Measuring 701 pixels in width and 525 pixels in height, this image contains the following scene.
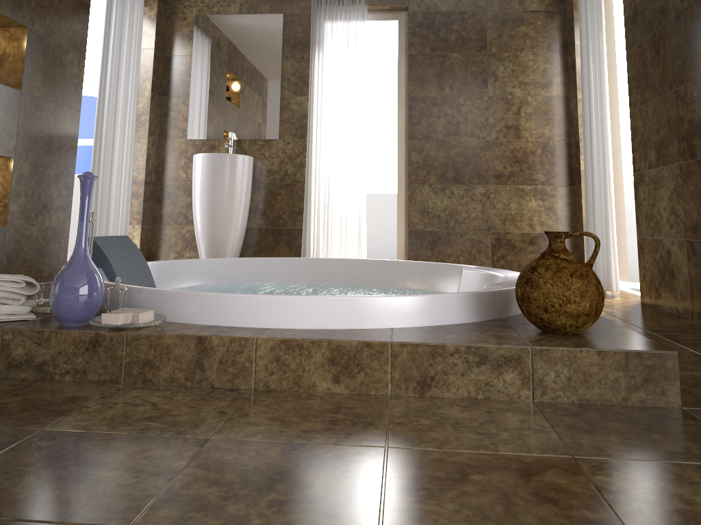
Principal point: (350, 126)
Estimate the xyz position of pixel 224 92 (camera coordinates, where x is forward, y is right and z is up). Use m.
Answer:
(4.92, -1.05, 0.28)

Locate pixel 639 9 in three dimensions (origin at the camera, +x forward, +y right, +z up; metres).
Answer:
(3.30, 1.61, 0.66)

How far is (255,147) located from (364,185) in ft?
3.10

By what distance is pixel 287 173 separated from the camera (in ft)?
15.7

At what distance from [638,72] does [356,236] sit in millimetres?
2362

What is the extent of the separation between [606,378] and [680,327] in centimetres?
134

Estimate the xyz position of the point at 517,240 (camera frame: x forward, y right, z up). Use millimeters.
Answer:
(4531, 1282, -872)

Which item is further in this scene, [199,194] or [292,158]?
[292,158]

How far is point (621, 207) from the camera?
4235 millimetres

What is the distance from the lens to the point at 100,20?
4839 millimetres

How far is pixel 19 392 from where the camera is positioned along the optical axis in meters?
1.39

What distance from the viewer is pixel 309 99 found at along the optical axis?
15.8 ft

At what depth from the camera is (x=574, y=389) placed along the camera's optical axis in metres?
1.38

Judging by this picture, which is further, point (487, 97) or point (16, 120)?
point (487, 97)

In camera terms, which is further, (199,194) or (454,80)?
(454,80)

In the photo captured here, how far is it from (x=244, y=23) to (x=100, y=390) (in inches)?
154

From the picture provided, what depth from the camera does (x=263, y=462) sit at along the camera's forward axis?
1.01m

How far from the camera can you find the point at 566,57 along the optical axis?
473 cm

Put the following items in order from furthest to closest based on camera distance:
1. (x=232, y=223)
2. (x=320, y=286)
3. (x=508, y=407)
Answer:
(x=232, y=223) > (x=320, y=286) > (x=508, y=407)

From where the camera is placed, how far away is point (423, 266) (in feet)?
10.2

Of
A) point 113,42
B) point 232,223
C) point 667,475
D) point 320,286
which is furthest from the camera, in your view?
point 232,223

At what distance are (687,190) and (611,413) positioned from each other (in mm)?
1763

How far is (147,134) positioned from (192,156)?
0.39 meters
